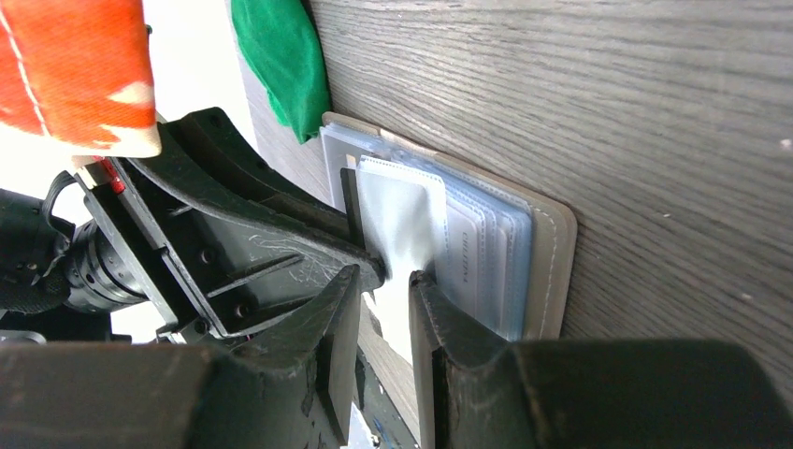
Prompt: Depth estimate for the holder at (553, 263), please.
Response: ~0.104 m

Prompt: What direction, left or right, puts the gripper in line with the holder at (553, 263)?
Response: right

